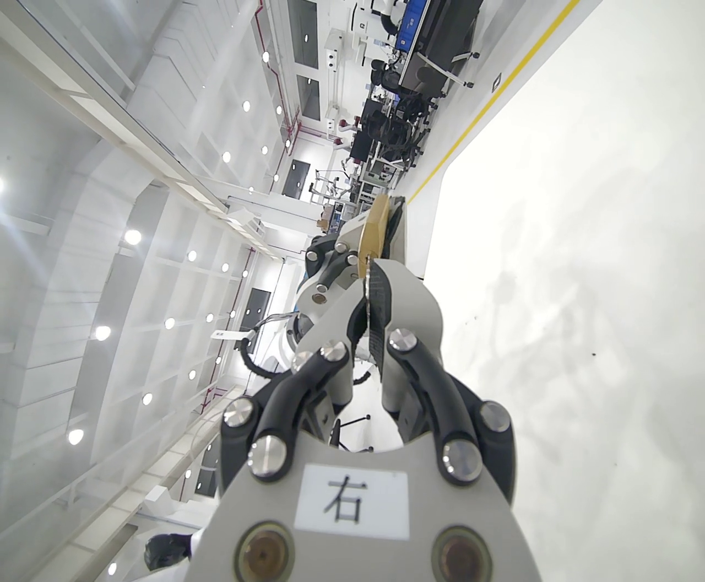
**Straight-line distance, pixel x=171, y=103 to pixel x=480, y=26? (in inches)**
153.5 inches

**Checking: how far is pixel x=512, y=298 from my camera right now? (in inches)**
11.5 inches

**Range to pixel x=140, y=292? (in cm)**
370.7 centimeters

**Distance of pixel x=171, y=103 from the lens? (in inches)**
130.4 inches

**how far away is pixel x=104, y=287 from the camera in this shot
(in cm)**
310.9 centimeters

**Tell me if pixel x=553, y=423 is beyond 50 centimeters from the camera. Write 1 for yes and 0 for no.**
0

